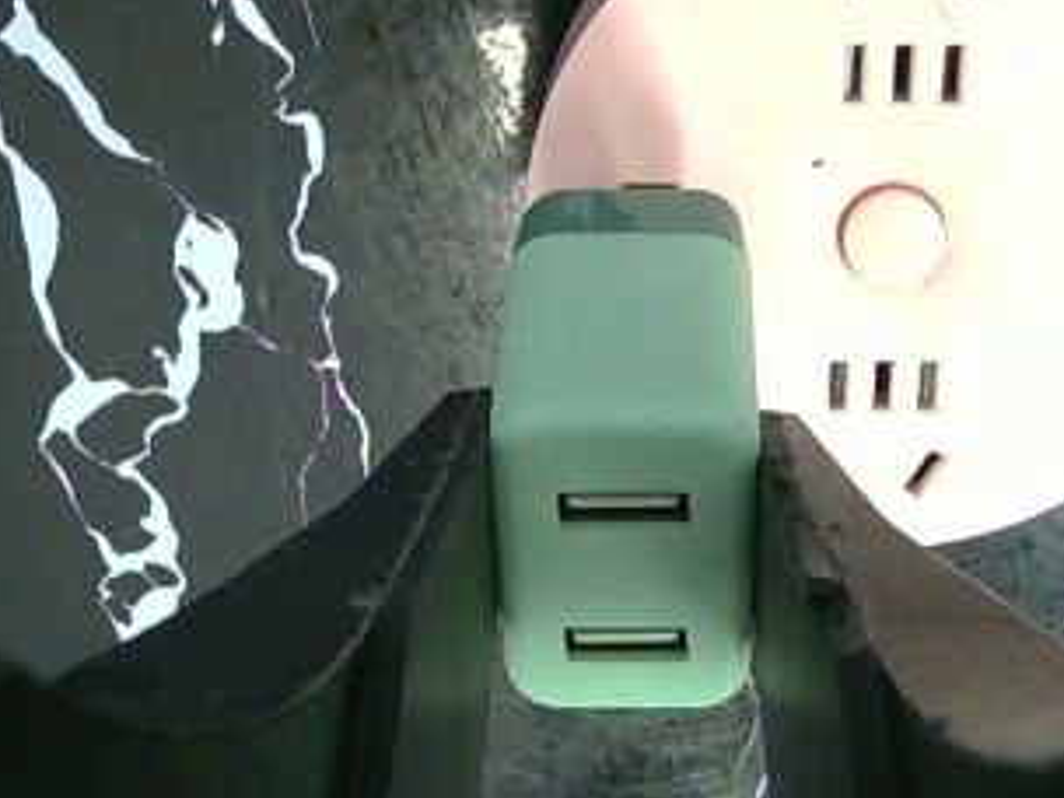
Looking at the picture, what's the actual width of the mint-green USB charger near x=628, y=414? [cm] 2.4 centimeters.
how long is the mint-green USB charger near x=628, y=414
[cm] 5.2 centimeters.
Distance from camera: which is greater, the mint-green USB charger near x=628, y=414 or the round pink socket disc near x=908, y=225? The round pink socket disc.
